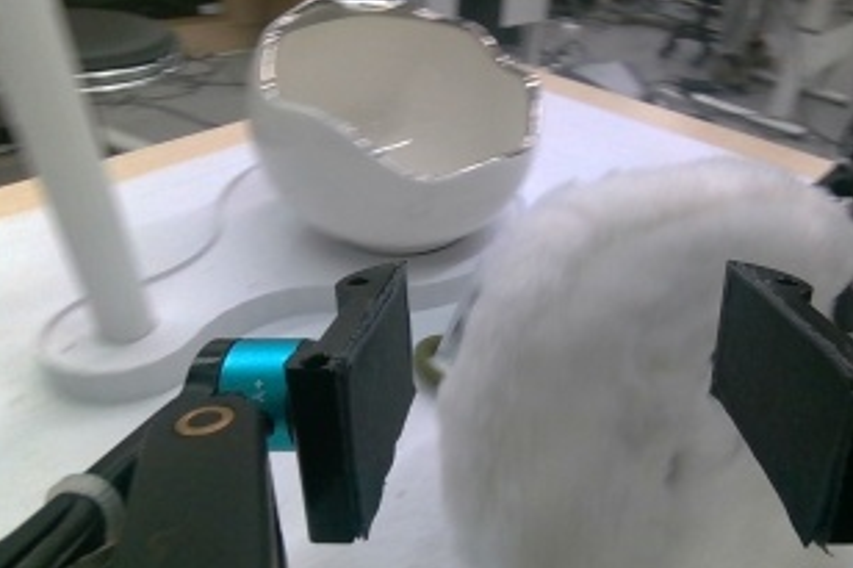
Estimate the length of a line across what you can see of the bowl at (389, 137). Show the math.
Actual size ≈ 12.8 cm
Edges: (250, 120), (535, 120)
Size in pixels = 535 − 250 = 285 px
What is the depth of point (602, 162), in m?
0.456
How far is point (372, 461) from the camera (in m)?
0.085
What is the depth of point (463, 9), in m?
1.332
